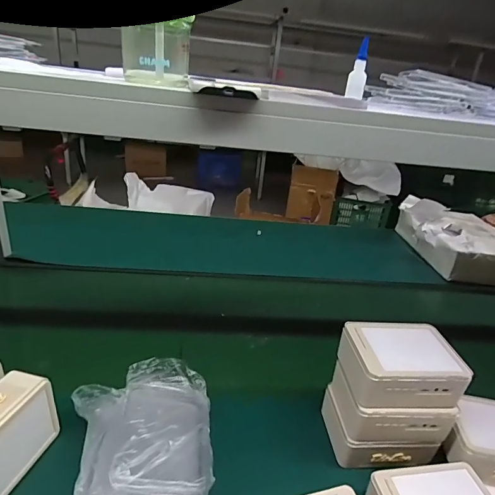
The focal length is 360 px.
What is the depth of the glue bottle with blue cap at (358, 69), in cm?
74.2
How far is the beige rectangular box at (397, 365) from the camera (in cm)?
50.0
